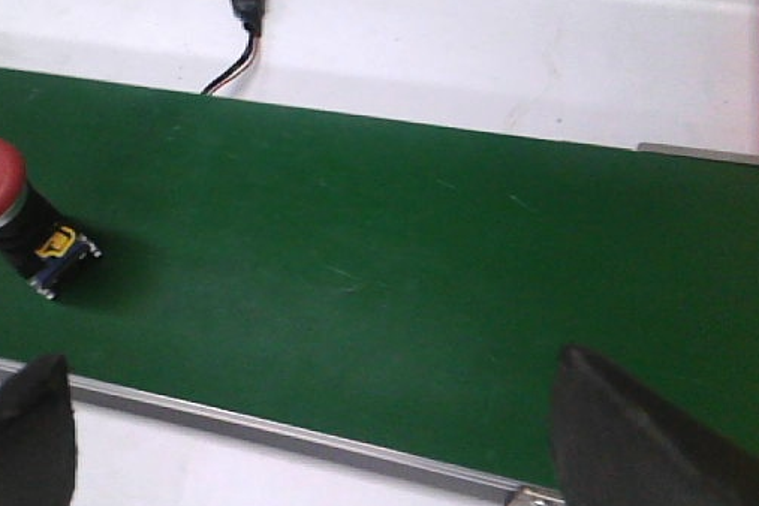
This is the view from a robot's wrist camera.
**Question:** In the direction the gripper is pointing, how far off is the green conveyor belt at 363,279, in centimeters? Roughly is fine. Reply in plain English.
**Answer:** Along the gripper's pointing direction, the green conveyor belt at 363,279 lies ahead of the fingertips by 18 centimeters.

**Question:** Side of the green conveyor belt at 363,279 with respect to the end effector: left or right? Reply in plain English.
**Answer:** Relative to my fingers, the green conveyor belt at 363,279 is on my right.

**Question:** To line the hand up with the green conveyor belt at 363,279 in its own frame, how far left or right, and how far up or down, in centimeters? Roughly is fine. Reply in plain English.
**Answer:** In the tool frame, pointing the fingers straight at the green conveyor belt at 363,279 calls for a shift of 2 centimeters to the right and 7 centimeters down.

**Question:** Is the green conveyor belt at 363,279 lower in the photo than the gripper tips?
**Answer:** No.

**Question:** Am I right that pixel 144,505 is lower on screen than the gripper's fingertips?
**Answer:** Yes.

